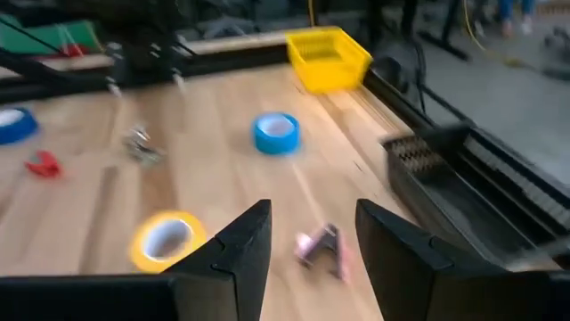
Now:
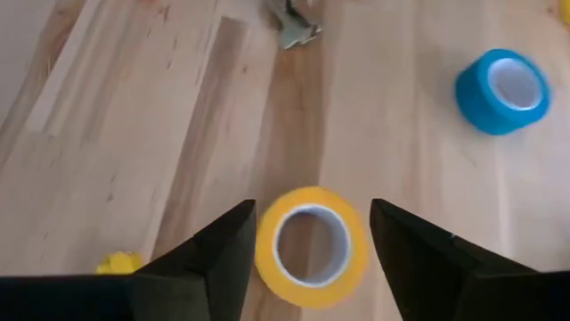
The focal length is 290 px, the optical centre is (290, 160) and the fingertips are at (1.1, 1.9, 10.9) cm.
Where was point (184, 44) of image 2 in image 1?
[81, 191]
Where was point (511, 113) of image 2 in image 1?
[280, 138]
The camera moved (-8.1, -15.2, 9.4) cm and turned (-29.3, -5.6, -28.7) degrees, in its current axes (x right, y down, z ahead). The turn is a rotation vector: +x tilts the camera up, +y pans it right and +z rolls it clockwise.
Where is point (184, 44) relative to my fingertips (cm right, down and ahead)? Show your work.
Match in image 1: (81, 191)
Lens distortion: small
Corrected for the turn = (81, 191) rotated by (29.3, 5.6, 28.7) degrees = (140, -70)
Shift in y = -70 − 44 = -114 px
Pixels from centre = -70 − 160 = -230 px
Depth = (focal length × move down − pixels from centre × move ahead) / shift = (290 × (-15.2) − (-230) × 9.4) / (-114) = (-4408 − (-2162)) / (-114) = -2246 / (-114) = 19.7 cm
Right of the camera = (x − centre x) × depth / focal length = (184 − 290) × 19.7 / 290 = -7.2 cm
Down from the camera = (y − centre y) × depth / focal length = (44 − 160) × 19.7 / 290 = -7.9 cm
Offset = (right, down, depth) − fingertips = (-7.2, -7.9, 19.7) − (1.1, 1.9, 10.9) = (-8.3, -9.8, 8.8) cm
If I closed now, would that point be between the fingertips? no
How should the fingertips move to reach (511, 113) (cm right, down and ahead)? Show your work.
Match in image 1: (280, 138)
Lens distortion: small
Corrected for the turn = (280, 138) rotated by (29.3, 5.6, 28.7) degrees = (365, -21)
Shift in x = 365 − 511 = -146 px
Pixels from centre = 365 − 290 = 75 px
Depth = (focal length × move right − pixels from centre × move ahead) / shift = (290 × (-8.1) − 75 × 9.4) / (-146) = (-2349 − 705) / (-146) = -3054 / (-146) = 20.9 cm
Right of the camera ≈ 16.1 cm
Down from the camera ≈ -3.4 cm
Offset = (right, down, depth) − fingertips = (16.1, -3.4, 20.9) − (1.1, 1.9, 10.9) = (15.0, -5.3, 10.0) cm
If I closed now, would that point be between the fingertips? no
